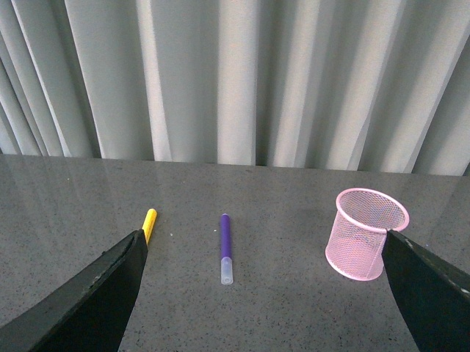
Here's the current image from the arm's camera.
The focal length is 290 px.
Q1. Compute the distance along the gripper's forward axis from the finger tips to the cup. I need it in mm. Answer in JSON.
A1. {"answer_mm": 194}

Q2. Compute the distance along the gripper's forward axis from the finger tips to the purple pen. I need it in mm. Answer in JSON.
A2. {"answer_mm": 245}

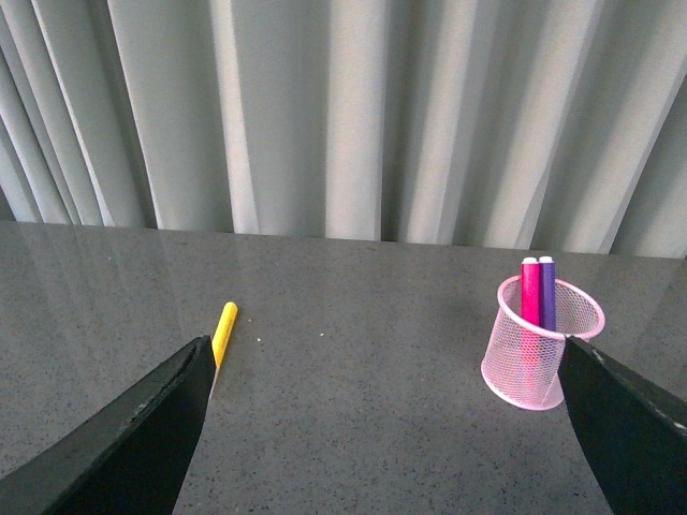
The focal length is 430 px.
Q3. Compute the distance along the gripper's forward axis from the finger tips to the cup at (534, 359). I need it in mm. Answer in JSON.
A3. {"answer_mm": 201}

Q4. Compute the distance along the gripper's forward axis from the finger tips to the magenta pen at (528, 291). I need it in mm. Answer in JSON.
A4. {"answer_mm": 241}

